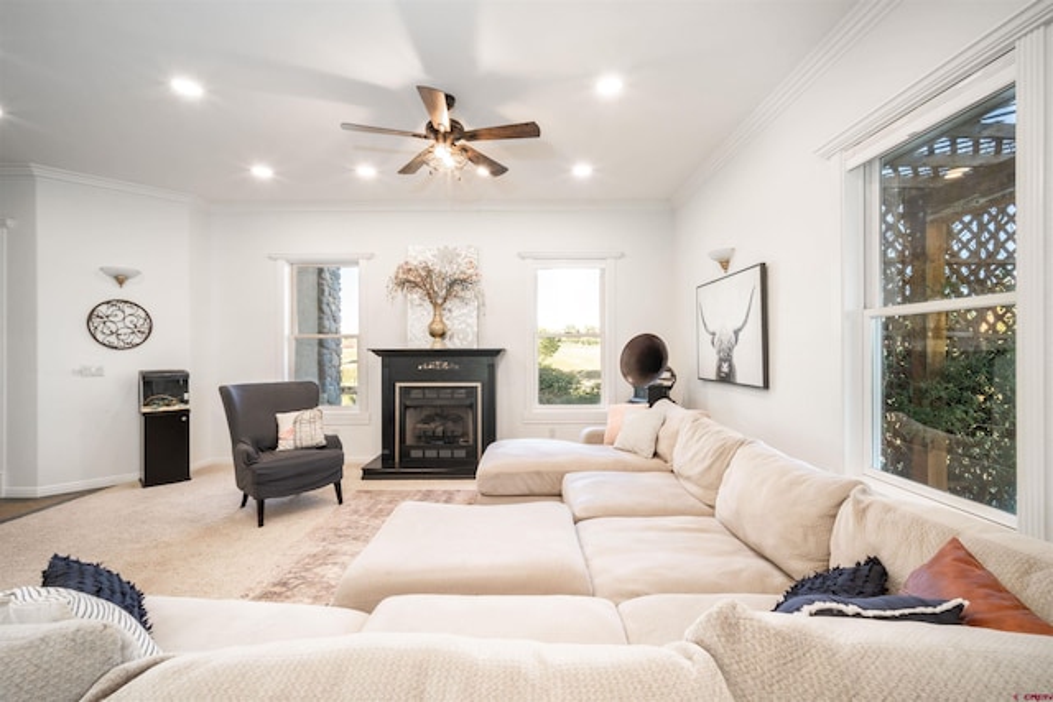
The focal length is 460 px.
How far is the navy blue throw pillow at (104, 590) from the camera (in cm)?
107.2
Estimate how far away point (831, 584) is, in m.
1.18
